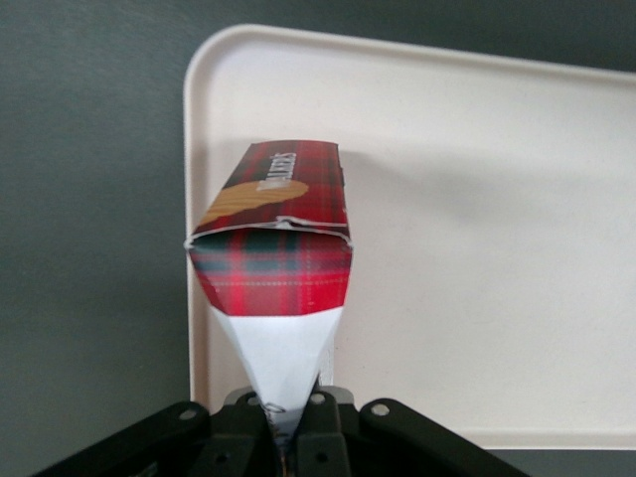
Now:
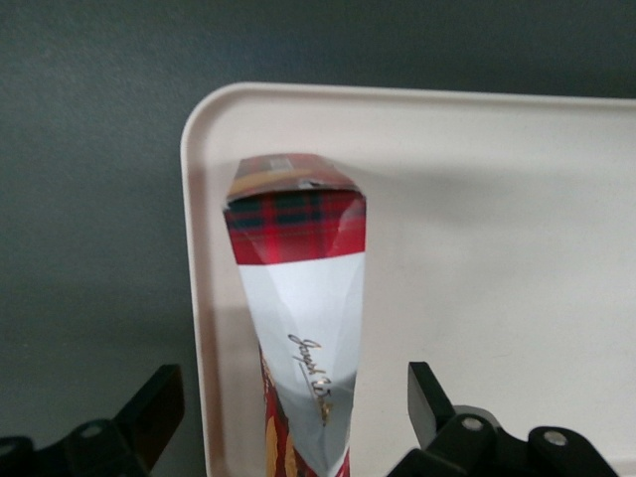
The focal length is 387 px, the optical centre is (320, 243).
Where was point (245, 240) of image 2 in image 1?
moved
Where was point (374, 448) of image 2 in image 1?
hidden
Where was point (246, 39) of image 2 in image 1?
out of view
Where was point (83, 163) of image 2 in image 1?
[89, 95]
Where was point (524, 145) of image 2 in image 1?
[522, 113]
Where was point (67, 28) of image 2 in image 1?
out of view
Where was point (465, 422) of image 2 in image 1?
on the gripper
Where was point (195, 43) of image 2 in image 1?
out of view
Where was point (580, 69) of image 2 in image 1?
[586, 39]
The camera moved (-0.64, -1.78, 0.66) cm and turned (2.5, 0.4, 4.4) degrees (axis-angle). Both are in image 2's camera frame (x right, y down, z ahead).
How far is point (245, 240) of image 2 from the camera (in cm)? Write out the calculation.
In image 1: it moved, so can't triangulate
Estimated depth ≈ 11.1 cm
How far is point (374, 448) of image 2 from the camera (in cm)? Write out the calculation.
In image 1: hidden, so can't triangulate
Estimated depth ≈ 26.5 cm
